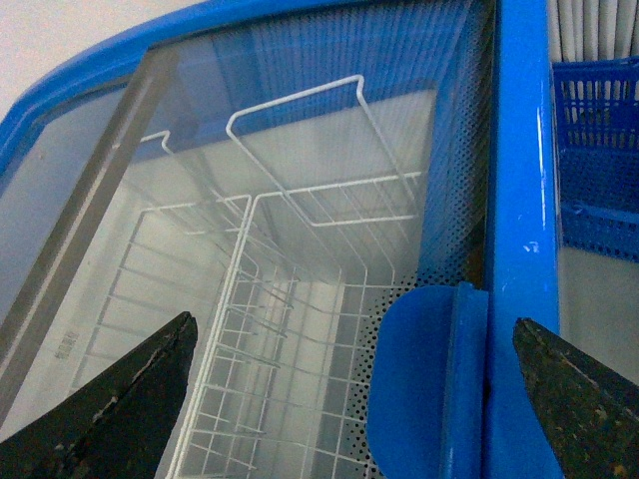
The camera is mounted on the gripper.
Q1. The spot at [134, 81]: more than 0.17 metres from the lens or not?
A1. Yes.

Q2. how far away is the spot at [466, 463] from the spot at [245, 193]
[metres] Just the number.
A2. 0.392

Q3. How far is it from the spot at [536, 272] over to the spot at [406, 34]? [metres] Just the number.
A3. 0.190

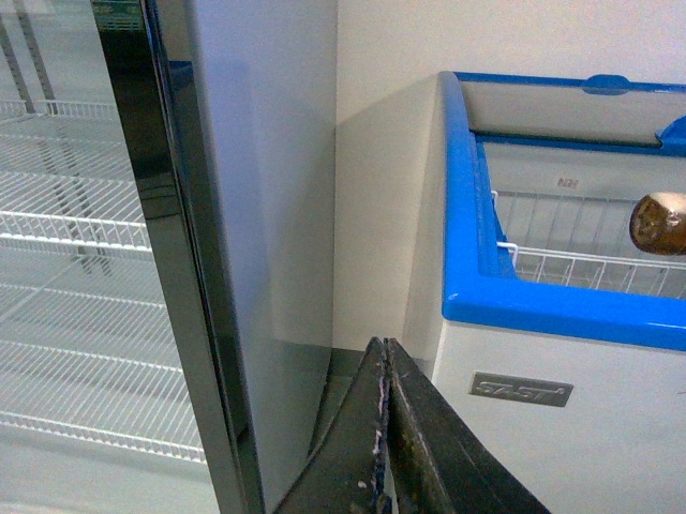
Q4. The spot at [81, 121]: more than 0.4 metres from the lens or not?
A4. Yes.

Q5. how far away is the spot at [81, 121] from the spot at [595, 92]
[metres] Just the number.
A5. 0.849

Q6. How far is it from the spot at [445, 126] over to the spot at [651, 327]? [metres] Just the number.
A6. 0.298

